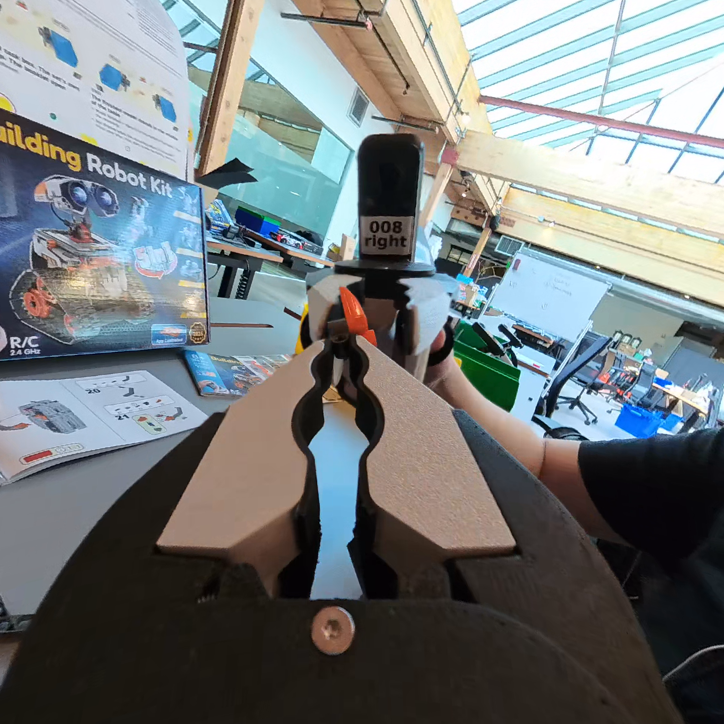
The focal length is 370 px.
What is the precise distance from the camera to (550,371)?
6.172ft

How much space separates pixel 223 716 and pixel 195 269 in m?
0.547

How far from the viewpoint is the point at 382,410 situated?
3.77 inches

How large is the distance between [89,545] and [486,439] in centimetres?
8.3

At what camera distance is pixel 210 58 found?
3.895m

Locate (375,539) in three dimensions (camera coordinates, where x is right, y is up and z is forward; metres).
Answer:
(0.002, -0.036, 0.072)

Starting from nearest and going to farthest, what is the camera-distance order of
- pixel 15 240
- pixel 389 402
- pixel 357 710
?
pixel 357 710
pixel 389 402
pixel 15 240

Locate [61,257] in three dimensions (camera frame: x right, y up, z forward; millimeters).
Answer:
(-305, 104, 360)

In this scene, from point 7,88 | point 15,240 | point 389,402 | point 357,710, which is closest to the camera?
point 357,710

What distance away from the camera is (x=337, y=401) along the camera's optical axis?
23.31 inches

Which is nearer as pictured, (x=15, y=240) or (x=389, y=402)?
(x=389, y=402)

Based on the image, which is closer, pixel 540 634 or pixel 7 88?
pixel 540 634

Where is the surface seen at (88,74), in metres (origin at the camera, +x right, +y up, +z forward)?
(-0.330, 0.343, 0.440)

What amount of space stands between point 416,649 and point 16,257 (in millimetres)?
450

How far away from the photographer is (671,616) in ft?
0.921

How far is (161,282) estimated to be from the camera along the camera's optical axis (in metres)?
0.463

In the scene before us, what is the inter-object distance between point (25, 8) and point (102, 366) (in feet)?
1.244

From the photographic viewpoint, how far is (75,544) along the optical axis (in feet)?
0.723

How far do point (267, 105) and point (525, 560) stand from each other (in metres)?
5.962

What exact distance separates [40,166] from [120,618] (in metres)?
0.456

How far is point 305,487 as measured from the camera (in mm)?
74

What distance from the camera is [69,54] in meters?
0.419

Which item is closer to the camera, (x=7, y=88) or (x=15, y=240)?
(x=15, y=240)
